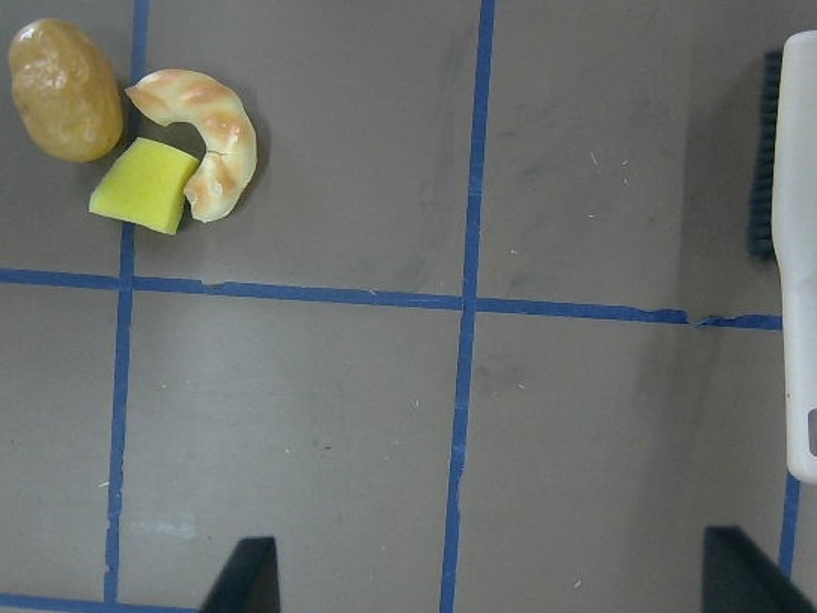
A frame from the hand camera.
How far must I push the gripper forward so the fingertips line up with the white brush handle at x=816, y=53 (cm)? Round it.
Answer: About 29 centimeters, forward only.
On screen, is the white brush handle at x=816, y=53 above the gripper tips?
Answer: Yes.
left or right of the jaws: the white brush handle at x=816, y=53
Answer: Right.
